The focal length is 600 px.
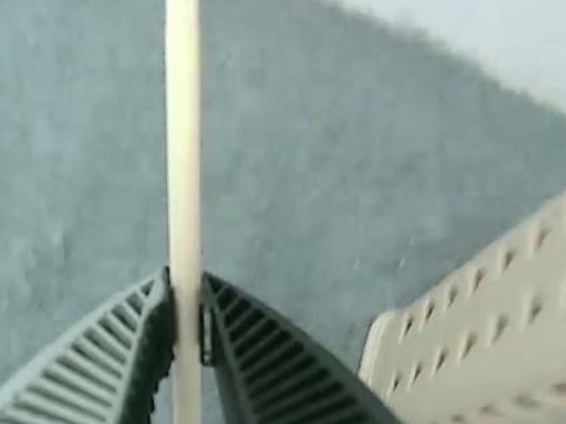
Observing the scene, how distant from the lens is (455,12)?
0.40 meters

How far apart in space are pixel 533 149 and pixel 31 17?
12.20 inches

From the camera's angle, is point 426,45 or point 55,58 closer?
point 55,58

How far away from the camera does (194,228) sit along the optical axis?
0.406 ft

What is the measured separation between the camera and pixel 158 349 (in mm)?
114

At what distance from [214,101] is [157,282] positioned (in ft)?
0.72

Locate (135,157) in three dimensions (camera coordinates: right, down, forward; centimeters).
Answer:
(-7.3, -2.7, 29.2)

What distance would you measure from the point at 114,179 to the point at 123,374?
19.9cm

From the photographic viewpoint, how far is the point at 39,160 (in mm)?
277

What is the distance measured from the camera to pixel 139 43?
0.33 meters

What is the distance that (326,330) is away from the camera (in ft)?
0.91

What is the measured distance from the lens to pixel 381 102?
1.208 ft

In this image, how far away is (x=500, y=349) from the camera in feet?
0.60

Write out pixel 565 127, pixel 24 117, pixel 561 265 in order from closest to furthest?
pixel 561 265
pixel 24 117
pixel 565 127

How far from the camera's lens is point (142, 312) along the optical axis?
114 mm

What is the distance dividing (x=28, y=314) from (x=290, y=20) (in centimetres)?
24.4

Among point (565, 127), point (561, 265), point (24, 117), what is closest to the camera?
point (561, 265)

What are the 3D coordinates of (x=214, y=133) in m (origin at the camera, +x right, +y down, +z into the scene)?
(-0.037, -0.042, 0.317)

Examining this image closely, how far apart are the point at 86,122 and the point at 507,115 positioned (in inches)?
10.39

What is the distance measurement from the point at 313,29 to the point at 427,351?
0.23 metres

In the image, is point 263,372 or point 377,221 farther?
point 377,221

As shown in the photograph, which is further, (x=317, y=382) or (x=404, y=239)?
(x=404, y=239)

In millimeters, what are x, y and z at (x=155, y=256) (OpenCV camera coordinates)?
(-58, 20, 268)
